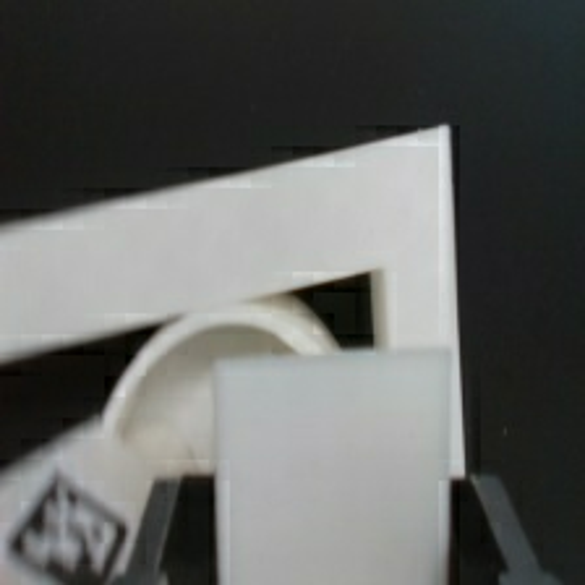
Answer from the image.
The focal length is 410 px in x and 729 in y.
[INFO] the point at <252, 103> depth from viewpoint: 14.3 cm
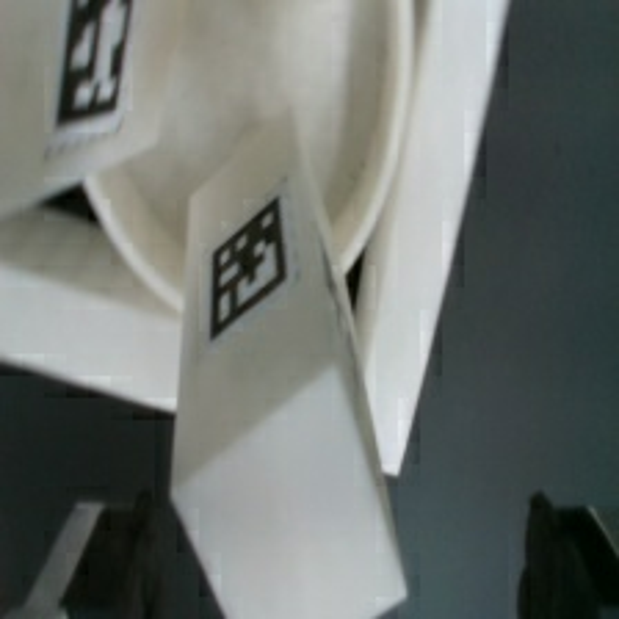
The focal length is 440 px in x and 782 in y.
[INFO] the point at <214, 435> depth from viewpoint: 8.2 cm
